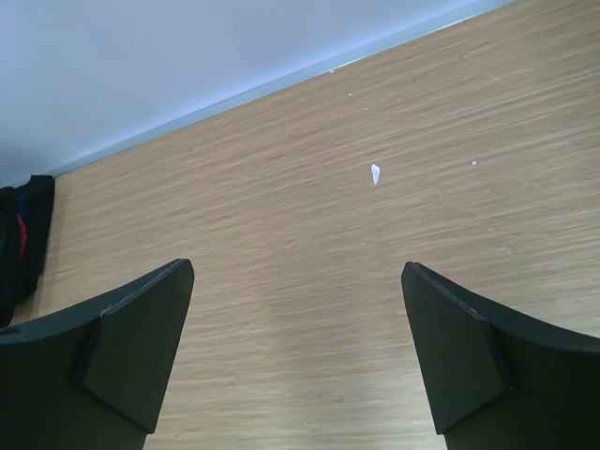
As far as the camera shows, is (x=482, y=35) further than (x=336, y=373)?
Yes

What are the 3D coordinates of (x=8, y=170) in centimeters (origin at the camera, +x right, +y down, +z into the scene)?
(-60.8, -11.3, 75.5)

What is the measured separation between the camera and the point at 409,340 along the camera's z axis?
40.1 centimetres

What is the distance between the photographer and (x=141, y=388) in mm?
104

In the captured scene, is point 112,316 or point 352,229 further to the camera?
point 352,229

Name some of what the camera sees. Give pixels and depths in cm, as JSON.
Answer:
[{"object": "black t-shirt", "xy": [37, 216], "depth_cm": 68.5}]

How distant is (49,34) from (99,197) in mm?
284

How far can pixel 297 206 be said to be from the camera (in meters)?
0.51

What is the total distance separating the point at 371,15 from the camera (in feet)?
1.67

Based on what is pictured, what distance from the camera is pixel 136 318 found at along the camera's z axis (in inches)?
3.94

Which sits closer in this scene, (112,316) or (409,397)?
(112,316)

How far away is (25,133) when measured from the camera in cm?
65.7

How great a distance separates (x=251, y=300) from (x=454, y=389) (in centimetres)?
41.0

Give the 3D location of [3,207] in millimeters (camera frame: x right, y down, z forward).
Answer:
(-546, -31, 666)

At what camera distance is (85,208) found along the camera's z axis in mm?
684

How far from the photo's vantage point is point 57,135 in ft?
2.21

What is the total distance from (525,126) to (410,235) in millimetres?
183

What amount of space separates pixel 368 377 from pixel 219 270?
24.9 centimetres
